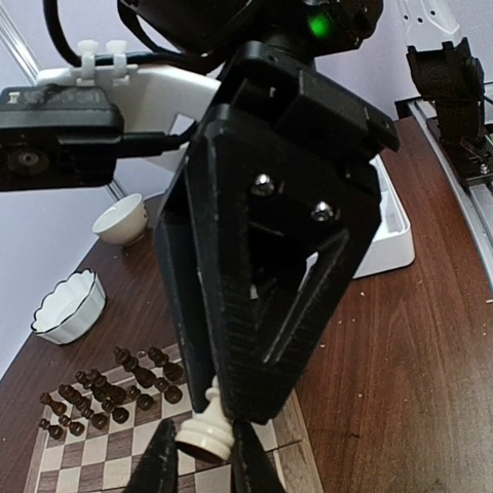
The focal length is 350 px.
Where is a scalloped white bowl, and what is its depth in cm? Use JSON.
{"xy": [79, 312], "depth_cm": 47.5}
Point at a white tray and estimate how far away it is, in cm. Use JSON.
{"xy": [391, 251], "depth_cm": 28.2}
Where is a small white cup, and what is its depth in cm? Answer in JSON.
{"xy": [120, 226], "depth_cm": 60.8}
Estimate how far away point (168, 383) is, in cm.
28.0
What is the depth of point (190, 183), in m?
0.101
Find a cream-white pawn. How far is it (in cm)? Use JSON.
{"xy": [204, 437], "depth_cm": 7.8}
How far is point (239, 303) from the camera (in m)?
0.090
